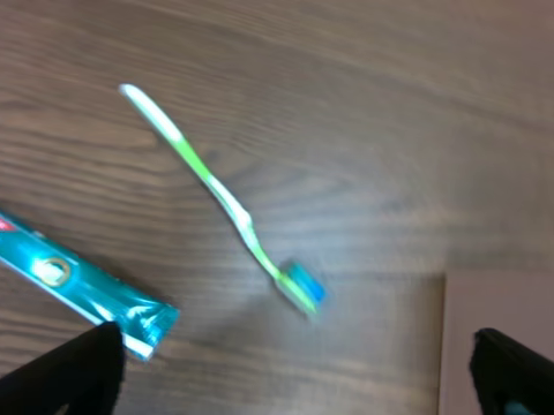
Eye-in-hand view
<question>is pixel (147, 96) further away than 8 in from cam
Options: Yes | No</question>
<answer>Yes</answer>
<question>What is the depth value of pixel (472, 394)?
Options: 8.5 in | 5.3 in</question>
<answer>8.5 in</answer>
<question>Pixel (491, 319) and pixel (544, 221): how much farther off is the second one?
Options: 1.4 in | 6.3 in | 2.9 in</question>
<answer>2.9 in</answer>
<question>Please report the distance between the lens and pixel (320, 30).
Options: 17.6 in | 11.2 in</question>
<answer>11.2 in</answer>
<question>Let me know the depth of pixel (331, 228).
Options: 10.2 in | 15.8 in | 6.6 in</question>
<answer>10.2 in</answer>
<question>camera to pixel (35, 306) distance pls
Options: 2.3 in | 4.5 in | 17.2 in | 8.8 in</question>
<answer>8.8 in</answer>
